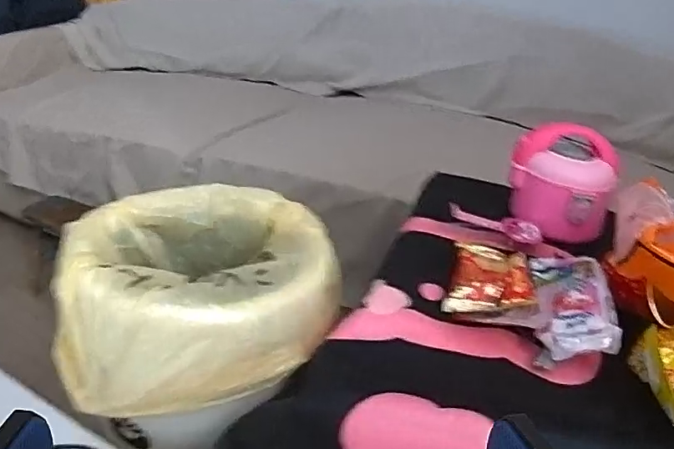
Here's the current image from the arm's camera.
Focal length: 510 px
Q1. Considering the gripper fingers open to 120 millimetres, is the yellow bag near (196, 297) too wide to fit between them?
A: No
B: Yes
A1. B

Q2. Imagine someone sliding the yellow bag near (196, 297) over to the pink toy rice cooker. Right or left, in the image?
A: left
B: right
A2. B

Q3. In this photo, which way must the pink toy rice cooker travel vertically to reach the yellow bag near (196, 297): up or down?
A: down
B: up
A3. A

